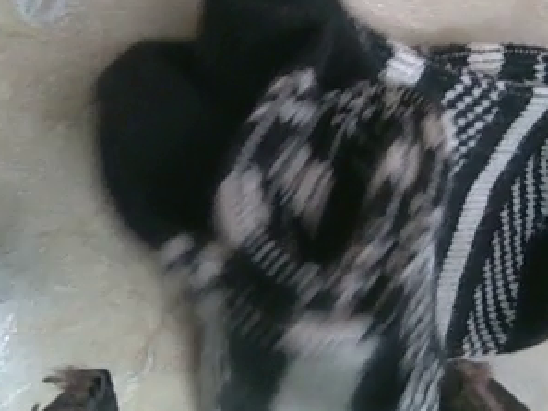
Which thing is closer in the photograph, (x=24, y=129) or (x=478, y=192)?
(x=24, y=129)

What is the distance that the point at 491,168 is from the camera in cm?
16.3

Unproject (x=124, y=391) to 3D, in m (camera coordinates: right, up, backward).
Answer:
(-0.028, -0.034, -0.136)

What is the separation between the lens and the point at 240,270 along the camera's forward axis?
92 millimetres

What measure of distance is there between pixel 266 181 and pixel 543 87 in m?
0.094

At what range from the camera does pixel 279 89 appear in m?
0.099

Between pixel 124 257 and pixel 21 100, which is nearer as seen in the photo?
pixel 21 100

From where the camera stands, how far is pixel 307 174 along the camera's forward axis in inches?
3.88

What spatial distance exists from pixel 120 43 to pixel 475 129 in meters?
0.083

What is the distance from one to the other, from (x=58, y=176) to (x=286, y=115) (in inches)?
1.43

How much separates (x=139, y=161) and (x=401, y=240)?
38 mm

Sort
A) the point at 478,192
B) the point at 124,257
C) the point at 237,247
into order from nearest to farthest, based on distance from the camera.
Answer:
the point at 237,247
the point at 124,257
the point at 478,192

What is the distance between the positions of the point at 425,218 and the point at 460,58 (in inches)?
2.66

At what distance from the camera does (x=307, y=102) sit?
0.330 ft

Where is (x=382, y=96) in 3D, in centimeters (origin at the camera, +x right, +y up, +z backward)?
(1.6, 1.6, -10.5)

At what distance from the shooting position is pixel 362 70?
0.112 metres

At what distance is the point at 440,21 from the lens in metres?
0.160

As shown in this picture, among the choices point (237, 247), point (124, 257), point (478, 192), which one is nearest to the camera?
point (237, 247)

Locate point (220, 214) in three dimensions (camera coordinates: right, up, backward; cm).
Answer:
(-0.7, -0.1, -9.4)

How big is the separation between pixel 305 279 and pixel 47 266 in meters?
0.044

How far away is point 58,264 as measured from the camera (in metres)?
0.114

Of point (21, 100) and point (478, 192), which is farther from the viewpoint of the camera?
point (478, 192)

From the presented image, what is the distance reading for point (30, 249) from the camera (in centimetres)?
11.0
